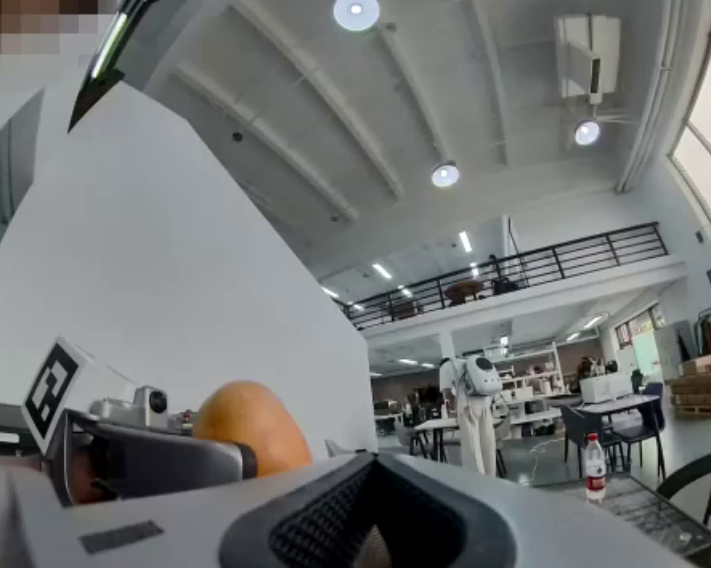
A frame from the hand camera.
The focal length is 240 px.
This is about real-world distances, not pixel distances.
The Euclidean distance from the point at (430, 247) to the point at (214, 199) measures 5676 millimetres.
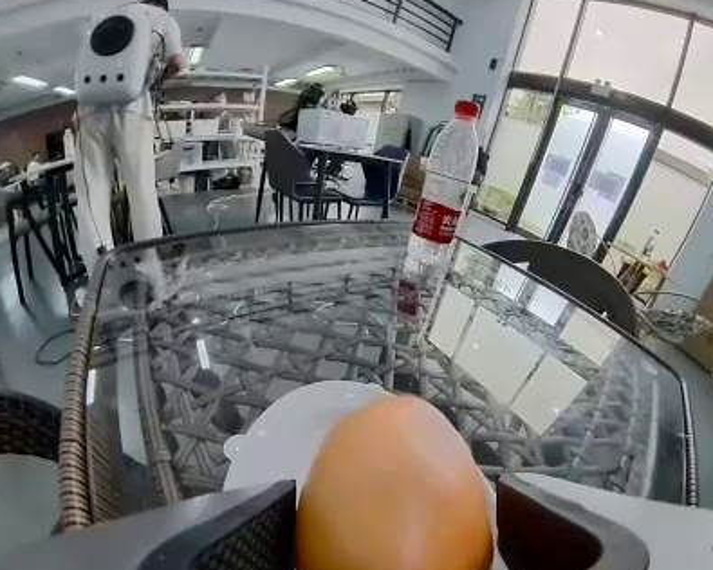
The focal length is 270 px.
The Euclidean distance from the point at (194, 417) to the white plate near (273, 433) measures 61 millimetres.
